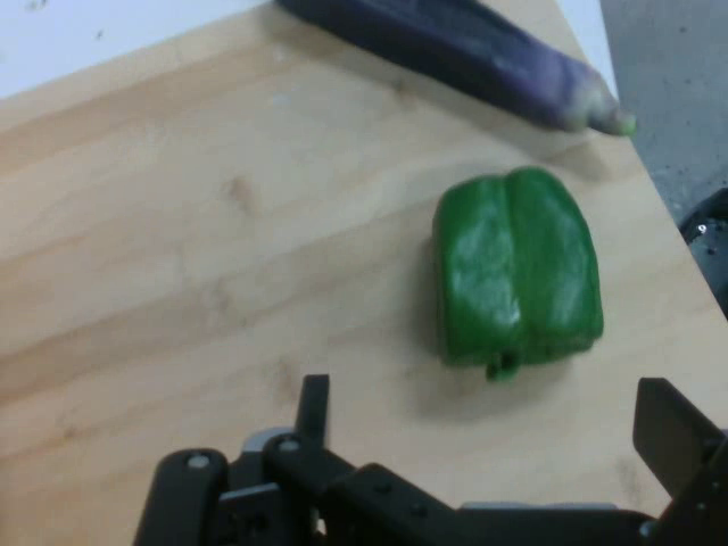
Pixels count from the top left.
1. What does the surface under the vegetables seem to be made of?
Light-coloured wood
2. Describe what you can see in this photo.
A green bell pepper and a long purple eggplant lie on a pale surface with a visible grain. The black jaws of a gripper reach in from the bottom of the view. A white area shows along the top left, and a grey area is visible at the right.
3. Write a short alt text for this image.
A gripper's view of a green pepper and a purple eggplant on a light tabletop.
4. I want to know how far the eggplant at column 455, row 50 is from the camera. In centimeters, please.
~32.6 centimeters.
